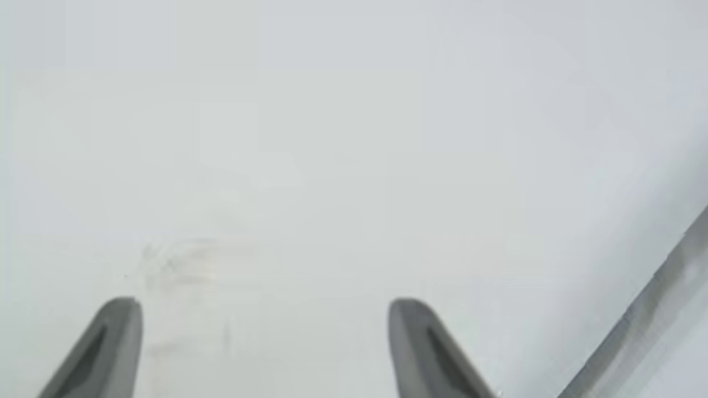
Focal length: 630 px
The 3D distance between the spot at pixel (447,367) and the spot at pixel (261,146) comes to 46.7 cm.
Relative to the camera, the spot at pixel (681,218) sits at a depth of 79.3 cm.
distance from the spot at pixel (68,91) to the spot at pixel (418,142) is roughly 31.3 cm
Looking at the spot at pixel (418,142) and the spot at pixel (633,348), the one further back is the spot at pixel (633,348).
